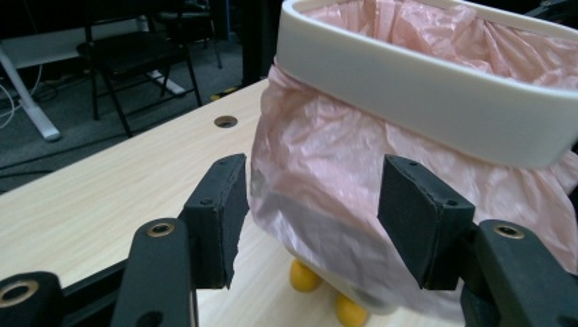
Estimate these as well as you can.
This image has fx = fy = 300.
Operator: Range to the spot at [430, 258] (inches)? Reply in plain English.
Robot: Looks like 3.0 in.
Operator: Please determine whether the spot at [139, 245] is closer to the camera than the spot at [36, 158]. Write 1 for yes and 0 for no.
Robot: 1
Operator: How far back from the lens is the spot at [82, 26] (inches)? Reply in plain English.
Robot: Looks like 67.9 in.
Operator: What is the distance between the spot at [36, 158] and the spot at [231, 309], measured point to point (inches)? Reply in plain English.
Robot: Straight line: 62.0 in.
